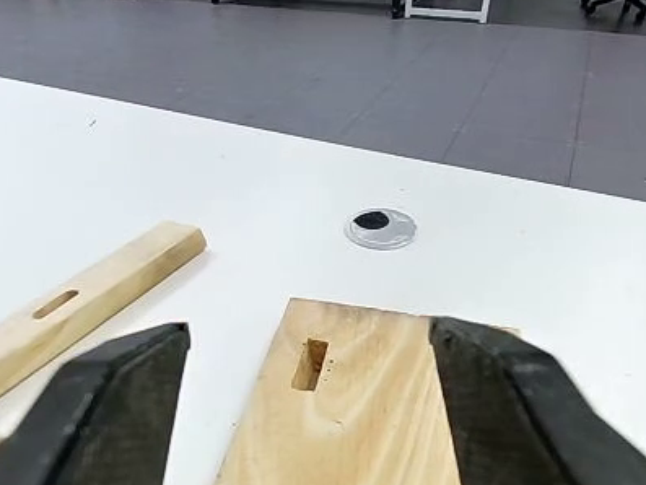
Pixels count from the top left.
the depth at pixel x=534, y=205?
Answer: 38.2 centimetres
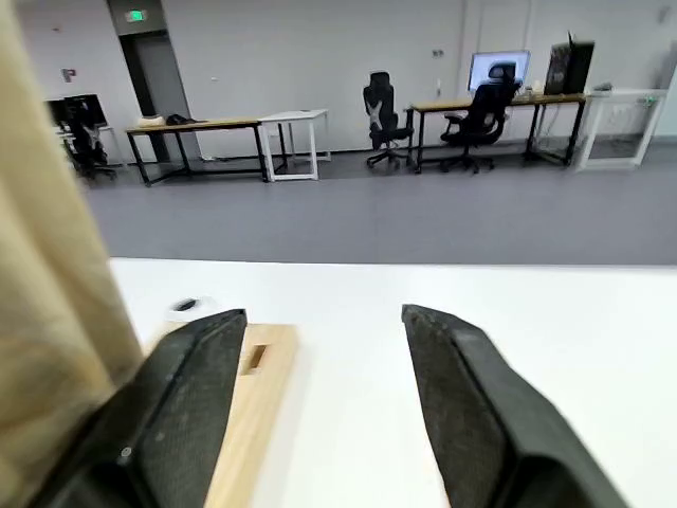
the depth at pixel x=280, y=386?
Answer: 27.6 centimetres
